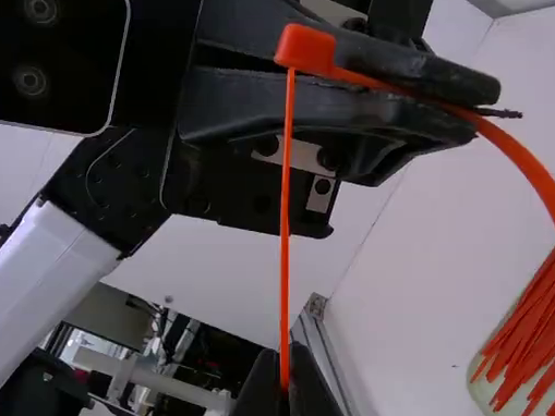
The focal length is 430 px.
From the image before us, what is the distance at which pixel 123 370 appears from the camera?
1.147 metres

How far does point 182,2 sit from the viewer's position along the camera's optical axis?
13.7 centimetres

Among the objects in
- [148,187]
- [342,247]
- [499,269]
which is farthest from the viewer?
[342,247]

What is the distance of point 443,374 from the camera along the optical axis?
1.688ft

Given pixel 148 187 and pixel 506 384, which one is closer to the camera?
pixel 148 187

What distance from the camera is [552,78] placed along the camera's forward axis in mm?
566

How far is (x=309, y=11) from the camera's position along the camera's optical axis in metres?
0.090

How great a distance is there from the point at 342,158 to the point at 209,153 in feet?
0.130

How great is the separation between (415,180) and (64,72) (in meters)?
0.728

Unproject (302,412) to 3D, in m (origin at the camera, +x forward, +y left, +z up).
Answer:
(0.064, -0.004, -0.031)

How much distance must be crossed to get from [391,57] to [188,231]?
0.778 metres

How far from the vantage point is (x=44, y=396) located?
328 mm

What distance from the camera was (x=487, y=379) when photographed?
1.480ft

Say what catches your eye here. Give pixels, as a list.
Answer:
- thin strap [285, 221]

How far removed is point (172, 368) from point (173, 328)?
165 mm

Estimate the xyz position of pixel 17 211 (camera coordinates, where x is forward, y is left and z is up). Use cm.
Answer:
(76.3, 46.3, -0.7)

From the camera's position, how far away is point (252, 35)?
95mm
